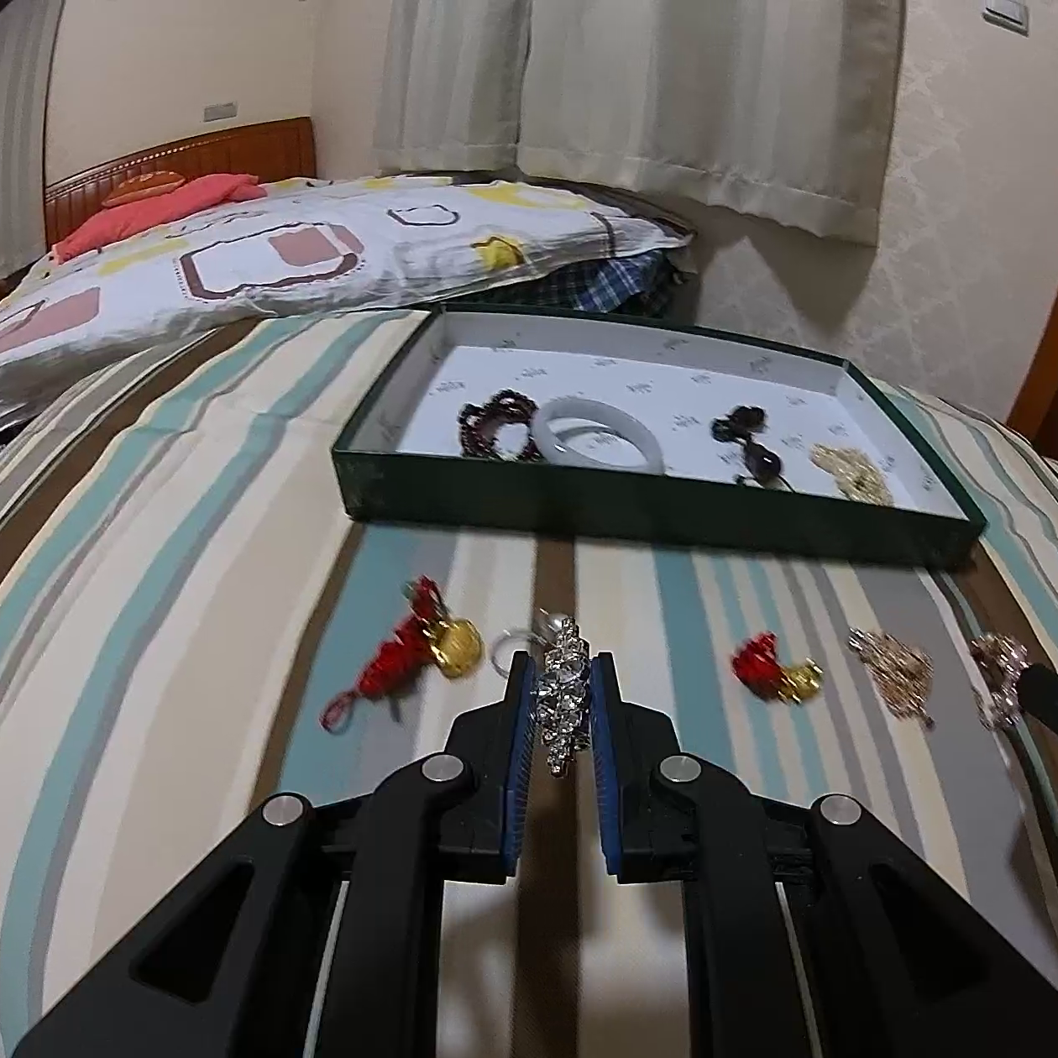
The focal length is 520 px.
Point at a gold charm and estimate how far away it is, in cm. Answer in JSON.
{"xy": [458, 646], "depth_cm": 16.8}
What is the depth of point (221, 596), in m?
0.17
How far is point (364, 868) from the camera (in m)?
0.05
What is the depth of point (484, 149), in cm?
103.8
